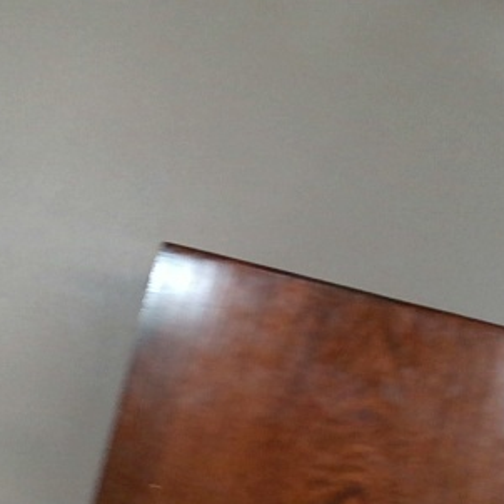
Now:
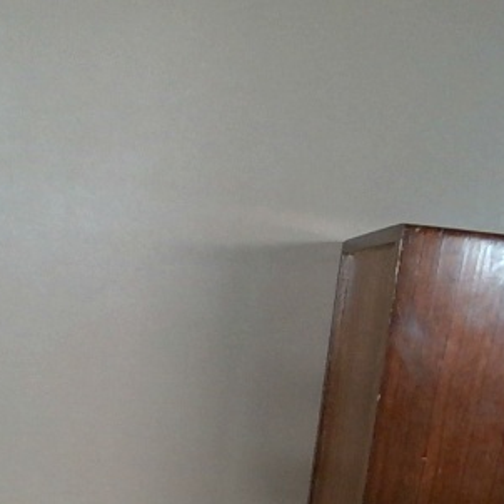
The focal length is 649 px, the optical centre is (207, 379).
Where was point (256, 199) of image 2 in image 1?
[145, 233]
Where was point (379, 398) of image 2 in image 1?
[118, 413]
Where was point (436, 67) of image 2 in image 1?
[335, 127]
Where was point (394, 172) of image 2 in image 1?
[281, 224]
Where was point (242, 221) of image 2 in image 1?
[129, 252]
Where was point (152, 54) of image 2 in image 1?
[74, 91]
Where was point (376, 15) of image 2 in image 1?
[282, 74]
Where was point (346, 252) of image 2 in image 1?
hidden
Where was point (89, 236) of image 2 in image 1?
out of view
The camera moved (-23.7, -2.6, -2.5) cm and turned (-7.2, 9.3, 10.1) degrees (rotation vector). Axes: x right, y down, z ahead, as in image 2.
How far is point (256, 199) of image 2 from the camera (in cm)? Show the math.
In image 1: (145, 233)
Lens distortion: small
Corrected for the turn = (145, 233) rotated by (7.2, -9.3, -10.1) degrees = (-2, 162)
Disparity in x = -2 - 256 = -258 px
Pixels from centre = -2 - 207 = -209 px
Depth = (focal length * move right - pixels from centre * move ahead) / disparity = (649 * (-23.7) - (-209) * (-2.5)) / (-258) = (-15381.3 - 522.5) / (-258) = -15903.8 / (-258) = 61.6 cm
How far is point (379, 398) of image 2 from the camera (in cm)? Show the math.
In image 1: (118, 413)
Lens distortion: small
Corrected for the turn = (118, 413) rotated by (7.2, -9.3, -10.1) degrees = (8, 357)
Disparity in x = 8 - 379 = -371 px
Pixels from centre = 8 - 207 = -199 px
Depth = (focal length * move right - pixels from centre * move ahead) / disparity = (649 * (-23.7) - (-199) * (-2.5)) / (-371) = (-15381.3 - 497.5) / (-371) = -15878.8 / (-371) = 42.8 cm
